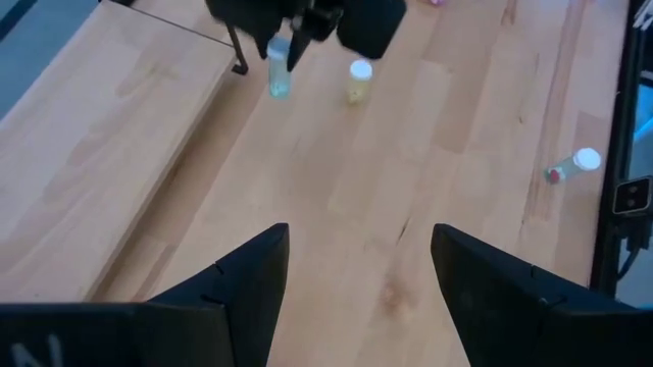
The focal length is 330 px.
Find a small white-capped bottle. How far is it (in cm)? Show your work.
Location: (584, 162)
Edge pixels: (545, 175), (600, 155)
Size in pixels = √((600 − 545)² + (175 − 155)²) = 59 px
Physical size ≈ 6.8 cm
Depth = focal length × physical size / size in pixels = 330 × 6.8 / 59 = 38.0 cm
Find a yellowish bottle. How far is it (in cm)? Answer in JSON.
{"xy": [359, 93], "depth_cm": 43.1}
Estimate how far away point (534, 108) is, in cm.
46.8
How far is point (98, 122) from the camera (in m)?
0.38
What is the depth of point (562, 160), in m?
0.41
